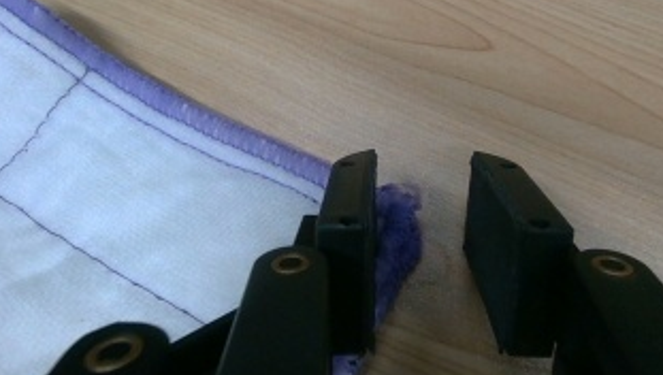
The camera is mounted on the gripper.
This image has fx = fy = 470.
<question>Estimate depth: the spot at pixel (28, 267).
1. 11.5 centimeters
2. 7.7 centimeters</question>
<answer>1. 11.5 centimeters</answer>
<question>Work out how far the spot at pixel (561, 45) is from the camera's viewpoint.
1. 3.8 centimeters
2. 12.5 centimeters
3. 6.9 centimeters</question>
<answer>2. 12.5 centimeters</answer>
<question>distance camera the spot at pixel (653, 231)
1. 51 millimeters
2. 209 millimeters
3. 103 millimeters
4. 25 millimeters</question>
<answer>3. 103 millimeters</answer>
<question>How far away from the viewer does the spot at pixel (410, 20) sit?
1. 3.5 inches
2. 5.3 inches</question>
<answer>2. 5.3 inches</answer>
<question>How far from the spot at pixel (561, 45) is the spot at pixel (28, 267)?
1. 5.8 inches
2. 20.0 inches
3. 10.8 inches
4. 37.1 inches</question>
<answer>1. 5.8 inches</answer>
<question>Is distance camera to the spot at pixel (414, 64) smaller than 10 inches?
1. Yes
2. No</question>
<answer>1. Yes</answer>
